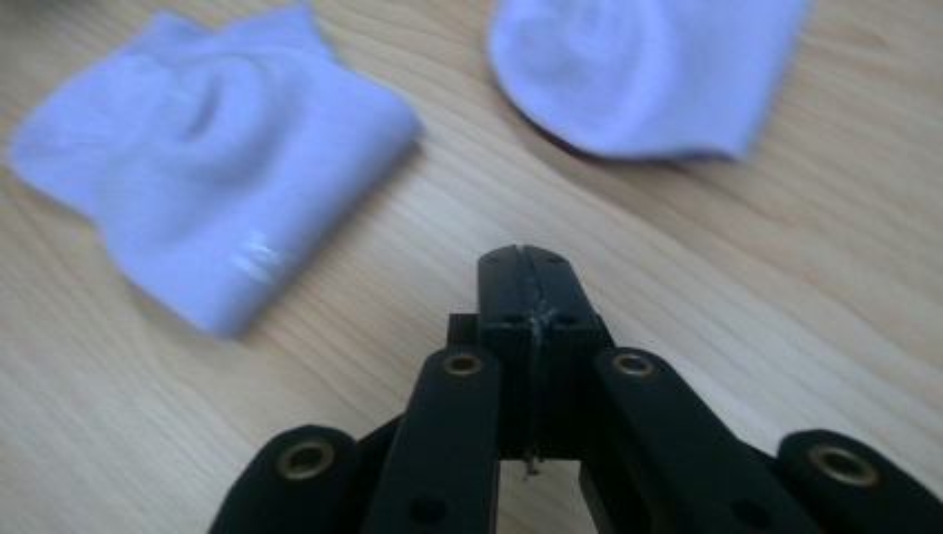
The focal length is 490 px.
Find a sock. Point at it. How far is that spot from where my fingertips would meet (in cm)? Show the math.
Where the fingertips would meet: pixel (509, 294), depth ~ 11.2 cm
Sock: pixel (643, 76), depth ~ 14.8 cm
Forward = object depth - fingertip depth = 14.8 - 11.2 = 3.6 cm
Right of the fingertips ~ 4.4 cm
Down from the fingertips ~ -6.5 cm
Distance = sqrt(forward**2 + right**2 + down**2) = sqrt(3.6**2 + 4.4**2 + (-6.5)**2) = 8.6 cm
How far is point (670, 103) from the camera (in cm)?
13.9
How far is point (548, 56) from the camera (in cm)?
15.6
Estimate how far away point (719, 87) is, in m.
0.14
